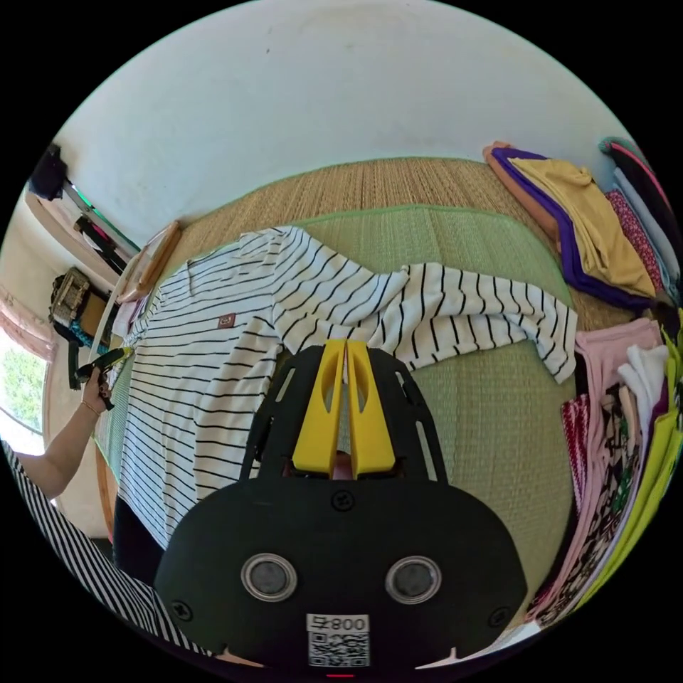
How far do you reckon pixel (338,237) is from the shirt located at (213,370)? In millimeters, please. around 288 millimeters
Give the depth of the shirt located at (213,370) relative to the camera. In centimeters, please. around 27.1 centimeters
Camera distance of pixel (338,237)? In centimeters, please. around 29.5 centimeters
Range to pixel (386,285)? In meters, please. around 0.223 meters
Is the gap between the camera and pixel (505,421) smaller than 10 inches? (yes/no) yes
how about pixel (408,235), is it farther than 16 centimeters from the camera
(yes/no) yes
